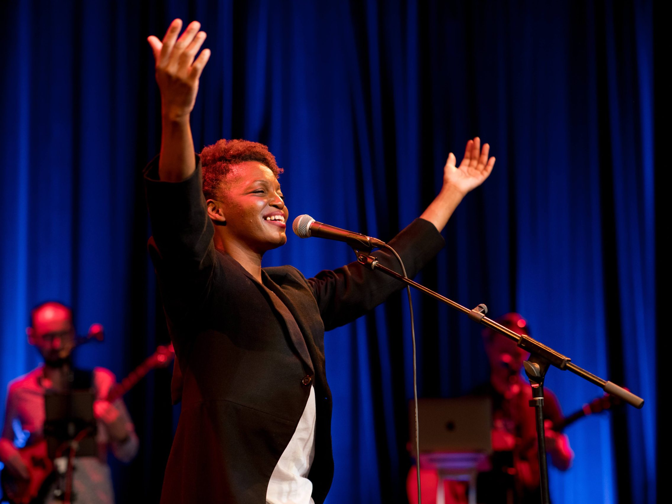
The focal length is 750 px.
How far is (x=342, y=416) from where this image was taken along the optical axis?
438 centimetres

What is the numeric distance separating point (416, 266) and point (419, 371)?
2.37 metres

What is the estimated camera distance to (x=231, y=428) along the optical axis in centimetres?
159

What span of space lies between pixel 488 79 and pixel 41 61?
279 centimetres

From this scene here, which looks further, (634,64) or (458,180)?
(634,64)

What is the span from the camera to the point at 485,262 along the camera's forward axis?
4688 millimetres

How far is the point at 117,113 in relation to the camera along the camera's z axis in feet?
15.1

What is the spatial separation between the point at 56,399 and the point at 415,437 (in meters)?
2.34

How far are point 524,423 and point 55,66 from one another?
3.50 m

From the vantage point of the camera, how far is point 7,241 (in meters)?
4.49

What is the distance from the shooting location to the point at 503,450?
166 inches

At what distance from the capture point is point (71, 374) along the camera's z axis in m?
4.02

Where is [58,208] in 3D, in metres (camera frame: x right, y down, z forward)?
(-1.66, -0.26, 4.53)

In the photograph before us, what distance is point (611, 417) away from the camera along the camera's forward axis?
14.8ft

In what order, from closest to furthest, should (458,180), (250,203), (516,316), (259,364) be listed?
(259,364) < (250,203) < (458,180) < (516,316)

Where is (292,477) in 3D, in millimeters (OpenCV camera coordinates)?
(-98, 509, 1706)

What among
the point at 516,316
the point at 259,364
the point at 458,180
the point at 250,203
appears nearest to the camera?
the point at 259,364

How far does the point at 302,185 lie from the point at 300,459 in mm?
2994

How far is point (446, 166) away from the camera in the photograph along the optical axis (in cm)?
246

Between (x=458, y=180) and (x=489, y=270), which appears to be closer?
(x=458, y=180)

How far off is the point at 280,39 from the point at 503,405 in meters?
2.62

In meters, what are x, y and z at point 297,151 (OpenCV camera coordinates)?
(-0.24, -0.62, 4.66)

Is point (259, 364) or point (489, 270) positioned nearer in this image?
point (259, 364)
